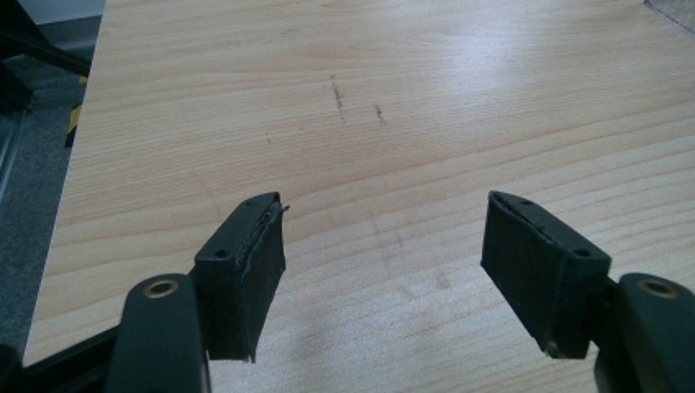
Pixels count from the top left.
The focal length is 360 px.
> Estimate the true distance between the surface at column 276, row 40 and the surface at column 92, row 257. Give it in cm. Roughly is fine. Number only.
17
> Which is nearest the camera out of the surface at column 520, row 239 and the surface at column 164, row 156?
surface at column 520, row 239
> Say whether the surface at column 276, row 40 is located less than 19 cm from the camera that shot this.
no
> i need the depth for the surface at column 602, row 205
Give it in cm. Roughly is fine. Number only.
17
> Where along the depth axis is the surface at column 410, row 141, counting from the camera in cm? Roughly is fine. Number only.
19
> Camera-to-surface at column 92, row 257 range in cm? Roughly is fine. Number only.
16
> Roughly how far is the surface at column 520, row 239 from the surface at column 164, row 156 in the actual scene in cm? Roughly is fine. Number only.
18
